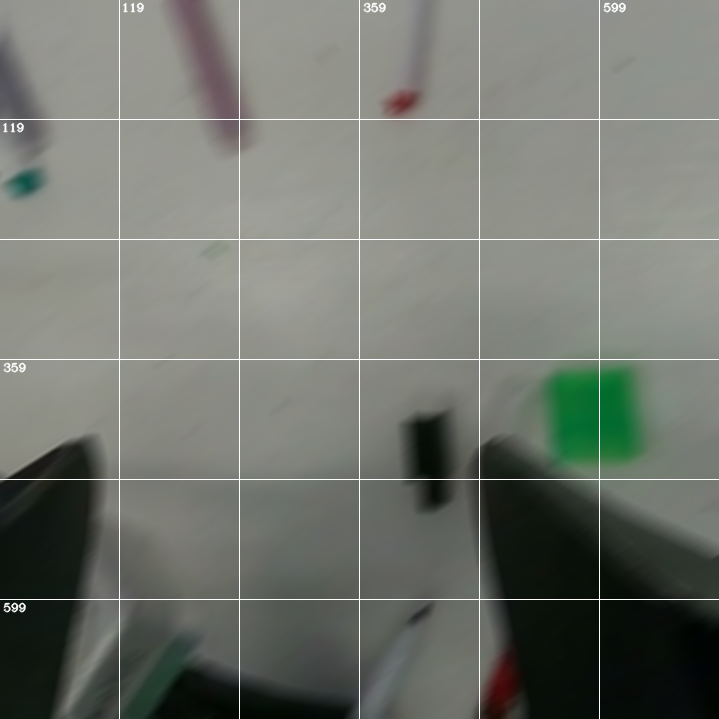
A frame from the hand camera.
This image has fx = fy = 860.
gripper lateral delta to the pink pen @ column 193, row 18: left by 1.5 inches
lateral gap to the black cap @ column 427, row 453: right by 1.9 inches
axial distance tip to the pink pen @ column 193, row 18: 9.2 inches
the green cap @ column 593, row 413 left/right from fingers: right by 3.9 inches
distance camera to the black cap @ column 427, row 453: 12.0 inches
